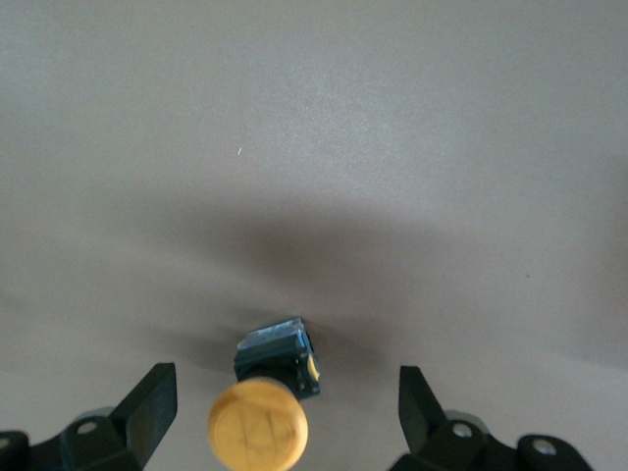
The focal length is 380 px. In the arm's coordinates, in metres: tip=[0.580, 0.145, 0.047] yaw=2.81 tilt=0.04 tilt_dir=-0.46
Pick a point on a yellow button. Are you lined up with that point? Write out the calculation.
Yellow button: at (258, 425)
Spot straight below the gripper: (291, 375)
Offset right in the image ≈ -0.010 m
Offset up in the image ≈ -0.008 m
Image right, in the arm's axes = (cos(yaw), sin(yaw)) = (cos(2.81), sin(2.81)) = (-0.946, 0.326)
Image up, in the arm's axes = (-sin(yaw), cos(yaw)) = (-0.326, -0.946)
Move = offset right × image right + offset up × image up = -0.010 × (-0.946, 0.326) + (-0.008) × (-0.326, -0.946) = (0.012, 0.004) m
Target = tip + move = (0.580, 0.145) + (0.012, 0.004) = (0.592, 0.149) m
Length of the move = √(0.012² + 0.004²) = 0.013 m
Lined up (within 0.02 m)? 0.013 < 0.02, so yes
